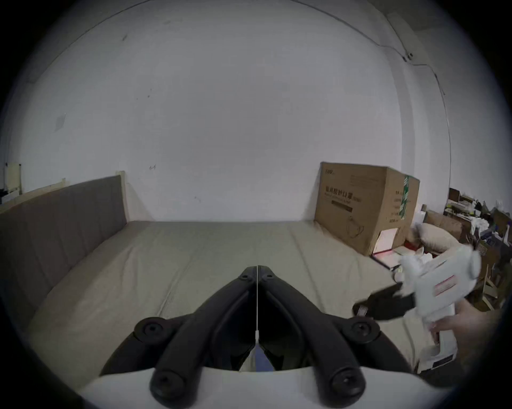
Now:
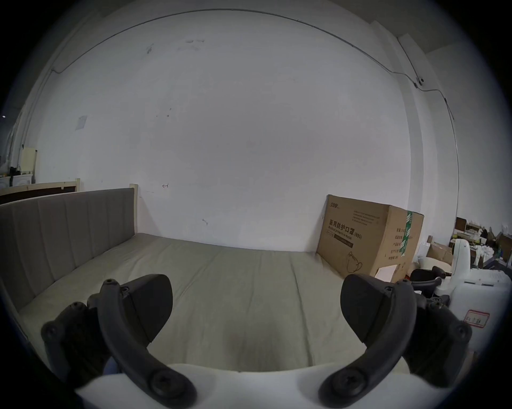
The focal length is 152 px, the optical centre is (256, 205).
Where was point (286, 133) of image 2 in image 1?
[274, 101]
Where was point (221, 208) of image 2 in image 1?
[213, 183]
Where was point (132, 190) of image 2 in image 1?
[119, 177]
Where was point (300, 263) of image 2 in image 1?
[300, 232]
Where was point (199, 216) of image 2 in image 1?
[191, 194]
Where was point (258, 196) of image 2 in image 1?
[250, 166]
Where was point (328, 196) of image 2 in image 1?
[322, 163]
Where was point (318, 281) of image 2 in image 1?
[321, 248]
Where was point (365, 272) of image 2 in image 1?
[367, 236]
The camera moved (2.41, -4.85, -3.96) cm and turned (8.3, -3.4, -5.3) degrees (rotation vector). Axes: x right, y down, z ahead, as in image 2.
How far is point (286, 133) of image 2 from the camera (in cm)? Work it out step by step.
In image 1: (274, 101)
Lens distortion: too large to triangulate
Estimated depth ≈ 104.0 cm
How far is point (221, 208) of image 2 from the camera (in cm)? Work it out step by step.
In image 1: (213, 183)
Lens distortion: small
Without the rotation = (213, 183) rotated by (-8.3, 3.4, 5.3) degrees = (224, 202)
Parallax in y = 202 − 208 = -6 px, too small to triangulate
Estimated depth ≈ 105.7 cm
